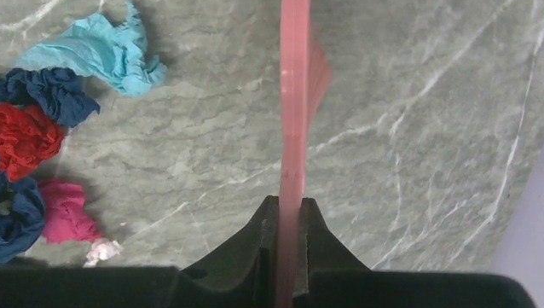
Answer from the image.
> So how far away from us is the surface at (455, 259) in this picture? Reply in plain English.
394 mm or so.
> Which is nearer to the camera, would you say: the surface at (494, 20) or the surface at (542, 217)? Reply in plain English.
It looks like the surface at (494, 20) is nearer.
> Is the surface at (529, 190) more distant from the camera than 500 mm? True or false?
False
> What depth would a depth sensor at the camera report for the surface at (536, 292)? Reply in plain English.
Its depth is about 385 mm.
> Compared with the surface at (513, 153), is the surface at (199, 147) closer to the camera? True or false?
True
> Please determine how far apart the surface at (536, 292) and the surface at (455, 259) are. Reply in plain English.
Estimated: 99 mm.
